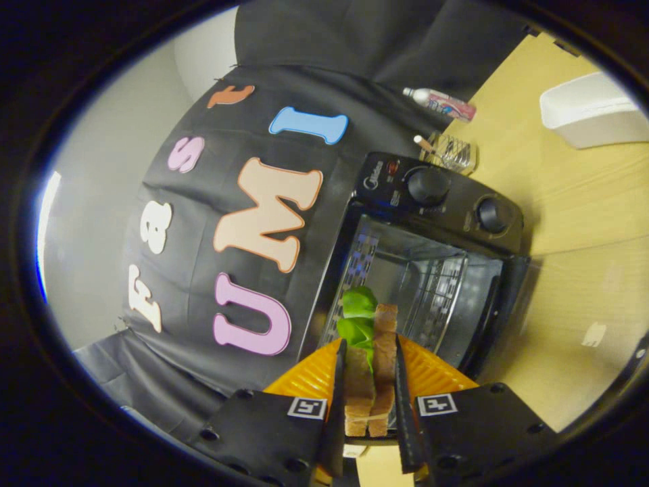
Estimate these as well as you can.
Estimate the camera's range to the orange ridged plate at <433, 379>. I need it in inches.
Approximately 2.9 in.
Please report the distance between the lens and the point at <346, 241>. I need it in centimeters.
Approximately 16.6 cm.
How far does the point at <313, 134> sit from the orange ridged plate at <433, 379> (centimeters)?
Approximately 86.6 cm.
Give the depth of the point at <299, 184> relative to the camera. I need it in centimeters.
Approximately 71.6 cm.
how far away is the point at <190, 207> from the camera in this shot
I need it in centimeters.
Approximately 77.6 cm.
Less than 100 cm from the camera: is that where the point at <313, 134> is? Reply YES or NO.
YES.
